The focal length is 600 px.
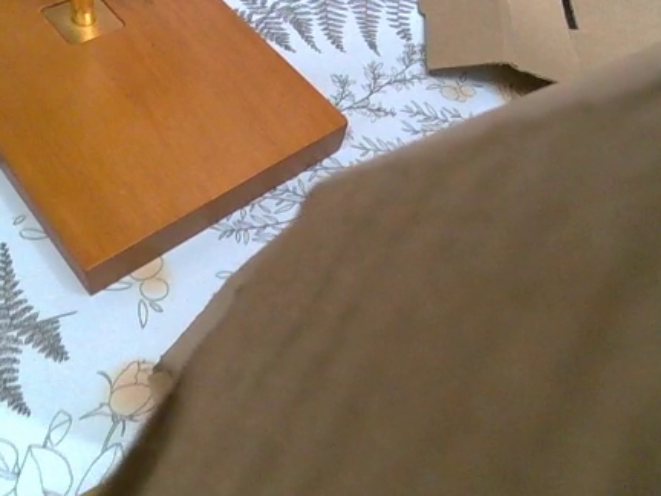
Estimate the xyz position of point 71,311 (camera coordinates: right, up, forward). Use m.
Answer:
(-0.087, -0.021, 0.196)

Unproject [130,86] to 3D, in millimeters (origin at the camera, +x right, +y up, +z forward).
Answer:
(-79, 64, 227)

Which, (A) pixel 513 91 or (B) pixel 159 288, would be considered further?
(A) pixel 513 91

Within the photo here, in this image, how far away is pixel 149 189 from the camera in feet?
0.68

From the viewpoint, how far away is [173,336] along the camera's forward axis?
0.20m

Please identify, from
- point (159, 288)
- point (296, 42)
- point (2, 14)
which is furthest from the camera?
point (296, 42)

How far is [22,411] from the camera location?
0.582 feet

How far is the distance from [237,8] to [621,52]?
0.20 m

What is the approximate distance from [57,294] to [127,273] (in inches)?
0.95

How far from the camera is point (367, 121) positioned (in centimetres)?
27.1

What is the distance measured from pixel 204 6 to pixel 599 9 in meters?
0.22

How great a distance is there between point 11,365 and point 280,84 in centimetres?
14.6

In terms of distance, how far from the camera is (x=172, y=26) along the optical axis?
0.815ft

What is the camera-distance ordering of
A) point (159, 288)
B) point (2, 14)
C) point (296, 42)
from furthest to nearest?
point (296, 42) → point (2, 14) → point (159, 288)

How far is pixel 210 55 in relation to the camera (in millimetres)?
245

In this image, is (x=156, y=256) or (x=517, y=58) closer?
(x=156, y=256)

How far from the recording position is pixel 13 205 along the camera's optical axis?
210 millimetres

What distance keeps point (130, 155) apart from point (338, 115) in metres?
0.09

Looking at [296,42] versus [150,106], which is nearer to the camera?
[150,106]

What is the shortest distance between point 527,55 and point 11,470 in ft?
0.90

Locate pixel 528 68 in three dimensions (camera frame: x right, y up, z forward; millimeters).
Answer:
(95, 87, 288)

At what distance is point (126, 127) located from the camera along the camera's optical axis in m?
0.22

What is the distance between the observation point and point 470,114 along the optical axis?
289 mm
